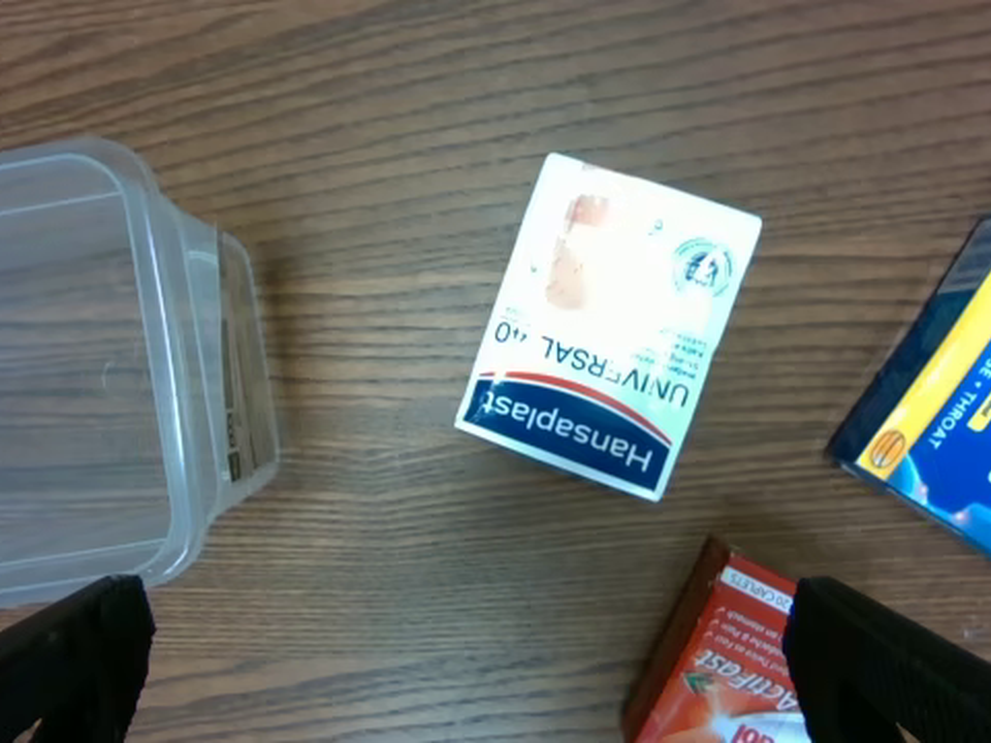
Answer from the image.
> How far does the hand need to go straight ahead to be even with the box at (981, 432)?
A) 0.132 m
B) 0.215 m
A
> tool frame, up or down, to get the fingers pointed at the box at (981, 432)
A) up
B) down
B
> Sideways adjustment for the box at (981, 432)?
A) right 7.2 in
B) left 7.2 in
A
